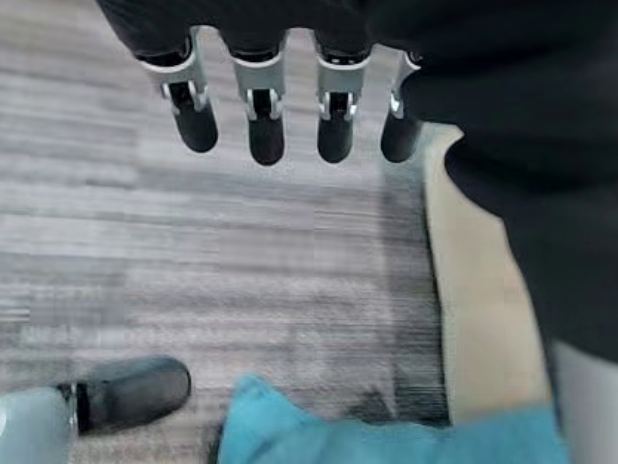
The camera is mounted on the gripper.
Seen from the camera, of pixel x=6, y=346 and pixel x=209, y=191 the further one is pixel x=209, y=191.
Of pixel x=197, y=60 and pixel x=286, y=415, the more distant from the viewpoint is pixel x=286, y=415.
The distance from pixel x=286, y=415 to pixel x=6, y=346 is 32 centimetres.
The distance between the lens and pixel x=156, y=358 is 55 centimetres.
